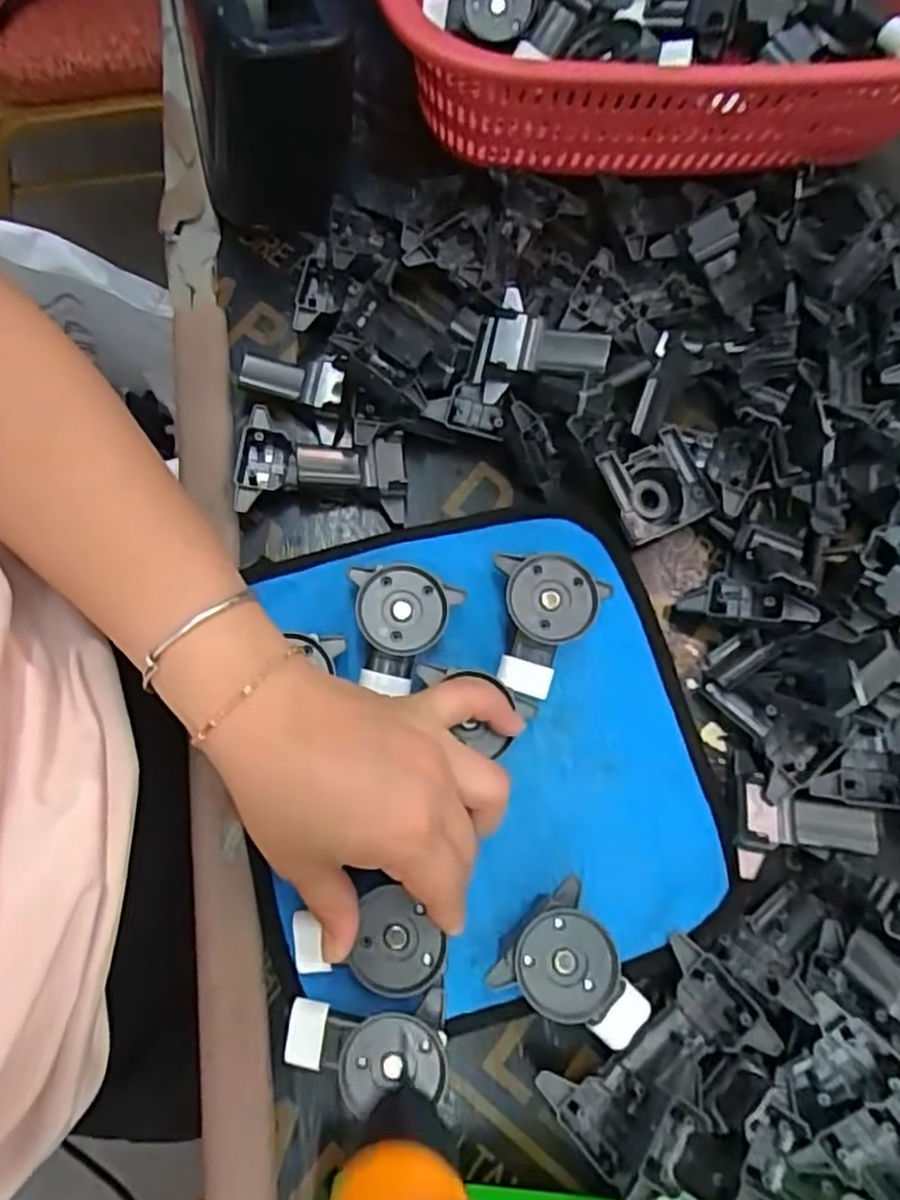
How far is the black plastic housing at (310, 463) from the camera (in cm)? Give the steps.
Edge pixels: (236, 458), (406, 470)
Physical size ≈ 8.8 cm
Size in the image = √((406 - 236)² + (470 - 458)²) = 170 px
Focal length ≈ 730 px
Distance = focal length · physical size / size in the image = 730 · 8.8 / 170 = 37.8 cm
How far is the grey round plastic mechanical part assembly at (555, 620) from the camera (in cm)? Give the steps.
Edge pixels: (533, 554), (533, 708)
Physical size ≈ 7.4 cm
Size in the image = 708 - 554 = 154 px
Distance = focal length · physical size / size in the image = 730 · 7.4 / 154 = 35.1 cm
